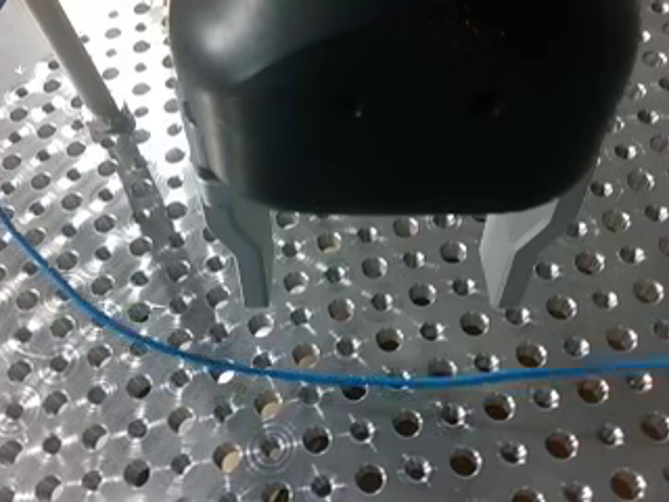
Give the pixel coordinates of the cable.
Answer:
(373, 381)

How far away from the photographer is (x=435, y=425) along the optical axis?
7.61 inches

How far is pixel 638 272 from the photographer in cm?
21.1

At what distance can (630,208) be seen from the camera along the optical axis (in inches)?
8.84

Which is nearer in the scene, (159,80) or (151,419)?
(151,419)

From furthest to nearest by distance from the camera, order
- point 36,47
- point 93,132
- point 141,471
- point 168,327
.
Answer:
1. point 36,47
2. point 93,132
3. point 168,327
4. point 141,471

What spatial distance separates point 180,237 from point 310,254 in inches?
2.07

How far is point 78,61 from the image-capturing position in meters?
0.249

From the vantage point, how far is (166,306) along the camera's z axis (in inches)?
8.95

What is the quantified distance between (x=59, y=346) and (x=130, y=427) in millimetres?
43

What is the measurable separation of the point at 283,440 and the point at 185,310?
62mm

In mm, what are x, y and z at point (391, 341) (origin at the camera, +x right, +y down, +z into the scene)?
(20, 31, 217)

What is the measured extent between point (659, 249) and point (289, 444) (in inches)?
5.45

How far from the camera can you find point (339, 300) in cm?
22.0

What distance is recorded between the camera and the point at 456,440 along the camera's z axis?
19.0cm

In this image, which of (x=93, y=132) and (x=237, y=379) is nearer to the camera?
(x=237, y=379)

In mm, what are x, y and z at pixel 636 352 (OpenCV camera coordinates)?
(94, 32, 198)

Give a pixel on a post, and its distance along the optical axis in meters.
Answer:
(78, 72), 0.253 meters

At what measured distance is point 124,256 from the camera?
241 mm
